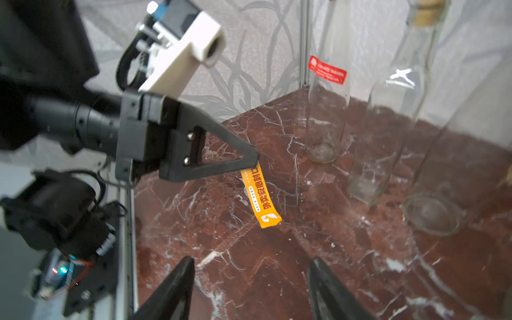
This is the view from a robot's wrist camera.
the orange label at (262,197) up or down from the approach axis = down
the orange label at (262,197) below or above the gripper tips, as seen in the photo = above
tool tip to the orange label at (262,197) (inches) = 3.3
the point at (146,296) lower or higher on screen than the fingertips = lower
